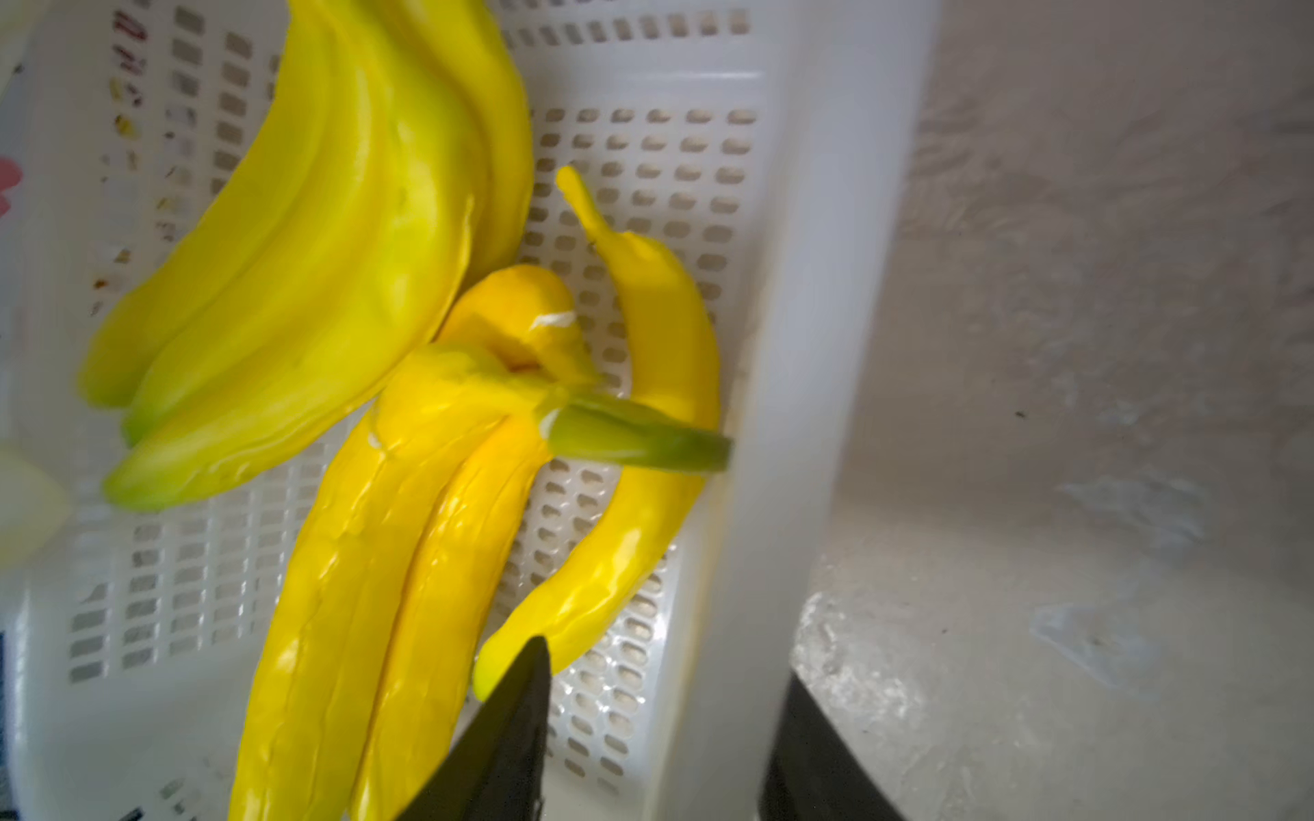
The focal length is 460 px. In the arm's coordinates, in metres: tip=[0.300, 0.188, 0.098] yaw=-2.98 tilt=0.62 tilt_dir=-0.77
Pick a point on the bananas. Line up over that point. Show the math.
Bananas: at (398, 569)
Spot straight below the gripper: (745, 554)
Gap right in the picture ~ -0.099 m
Gap up in the picture ~ 0.001 m
Picture right, in the arm's axes = (cos(yaw), sin(yaw)) = (cos(-2.98), sin(-2.98)) = (-0.987, -0.161)
Picture up, in the arm's axes = (-sin(yaw), cos(yaw)) = (0.161, -0.987)
Move = gap right * picture right + gap up * picture up = -0.099 * (-0.987, -0.161) + 0.001 * (0.161, -0.987) = (0.098, 0.015) m
Goal = tip + move = (0.300, 0.188) + (0.098, 0.015) = (0.398, 0.203) m
Distance to move = sqrt(0.098**2 + 0.015**2) = 0.099 m
Already lined up (within 0.02 m)? 0.099 >= 0.02, so no
